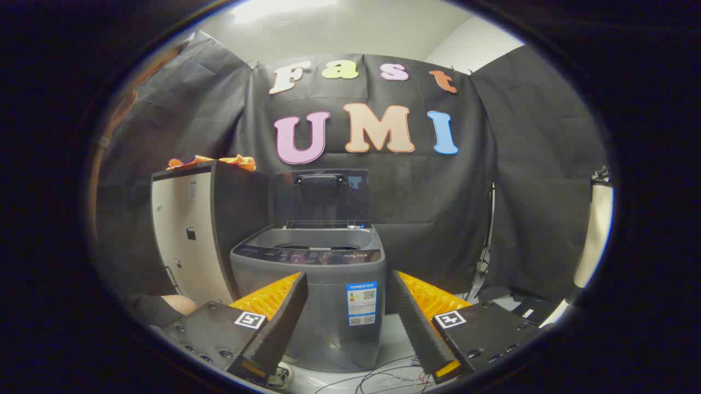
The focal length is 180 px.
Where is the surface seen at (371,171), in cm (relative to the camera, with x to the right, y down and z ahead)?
(7.3, -16.7, 78.5)

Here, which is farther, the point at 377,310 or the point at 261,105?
the point at 261,105

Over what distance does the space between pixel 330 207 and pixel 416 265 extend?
1.797 ft

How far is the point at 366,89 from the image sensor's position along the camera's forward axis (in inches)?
29.68

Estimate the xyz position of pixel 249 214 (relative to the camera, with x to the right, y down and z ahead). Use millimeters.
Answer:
(-320, 37, 481)

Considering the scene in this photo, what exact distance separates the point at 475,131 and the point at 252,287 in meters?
1.220

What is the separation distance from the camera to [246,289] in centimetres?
33.1

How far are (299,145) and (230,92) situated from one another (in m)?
0.666

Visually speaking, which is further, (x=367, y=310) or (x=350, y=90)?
(x=350, y=90)

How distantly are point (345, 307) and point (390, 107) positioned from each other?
0.927 meters

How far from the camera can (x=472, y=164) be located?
76.9 cm

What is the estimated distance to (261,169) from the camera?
828mm

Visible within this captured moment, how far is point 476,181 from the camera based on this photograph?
0.780 m

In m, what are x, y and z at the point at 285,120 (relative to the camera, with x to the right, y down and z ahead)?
(-0.361, -0.498, 0.789)

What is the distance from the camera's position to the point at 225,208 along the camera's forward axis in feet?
1.186

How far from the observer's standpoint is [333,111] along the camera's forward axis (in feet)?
2.495

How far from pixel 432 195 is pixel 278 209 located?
67.1 centimetres

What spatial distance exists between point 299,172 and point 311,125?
352 millimetres

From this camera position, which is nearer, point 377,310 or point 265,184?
point 377,310

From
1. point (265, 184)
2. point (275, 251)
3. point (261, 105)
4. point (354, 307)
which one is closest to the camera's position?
point (354, 307)

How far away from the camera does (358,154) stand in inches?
30.65

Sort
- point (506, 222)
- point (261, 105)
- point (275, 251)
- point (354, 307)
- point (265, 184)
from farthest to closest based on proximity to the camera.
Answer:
1. point (261, 105)
2. point (506, 222)
3. point (265, 184)
4. point (275, 251)
5. point (354, 307)

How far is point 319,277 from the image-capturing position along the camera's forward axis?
0.319 meters
